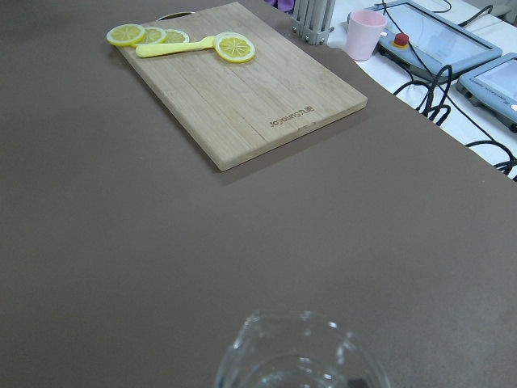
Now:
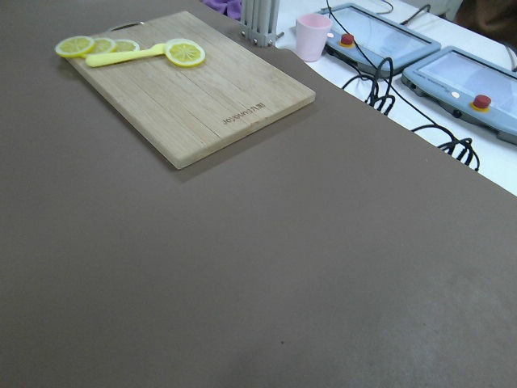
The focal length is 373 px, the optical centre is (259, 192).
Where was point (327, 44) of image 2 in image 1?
[379, 43]
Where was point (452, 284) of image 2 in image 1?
[505, 320]
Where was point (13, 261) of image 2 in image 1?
[56, 253]
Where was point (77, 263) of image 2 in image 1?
[117, 262]
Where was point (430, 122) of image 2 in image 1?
[488, 137]
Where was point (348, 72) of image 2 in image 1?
[400, 75]
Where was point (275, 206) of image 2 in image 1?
[318, 218]
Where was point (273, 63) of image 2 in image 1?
[324, 63]
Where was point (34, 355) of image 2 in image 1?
[72, 353]
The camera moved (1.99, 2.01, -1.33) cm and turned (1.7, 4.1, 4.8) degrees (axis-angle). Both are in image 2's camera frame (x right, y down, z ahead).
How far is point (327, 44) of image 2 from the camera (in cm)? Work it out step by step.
Same point in image 1: (379, 43)
Lens distortion: small
Corrected for the turn = (379, 43) rotated by (-1.7, -4.1, -4.8) degrees = (337, 50)
Shift in x = 337 - 327 = 10 px
Pixels from centre = 337 - 259 = 78 px
Depth = (focal length × move right - pixels from centre × move ahead) / shift = (373 × 1.99 - 78 × (-1.33)) / 10 = (742.27 - (-103.74)) / 10 = 846.01 / 10 = 84.6 cm
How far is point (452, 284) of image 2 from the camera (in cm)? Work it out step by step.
Same point in image 1: (505, 320)
Lens distortion: small
Corrected for the turn = (505, 320) rotated by (-1.7, -4.1, -4.8) degrees = (480, 307)
Shift in x = 480 - 452 = 28 px
Pixels from centre = 480 - 259 = 221 px
Depth = (focal length × move right - pixels from centre × move ahead) / shift = (373 × 1.99 - 221 × (-1.33)) / 28 = (742.27 - (-293.93)) / 28 = 1036.2 / 28 = 37.0 cm
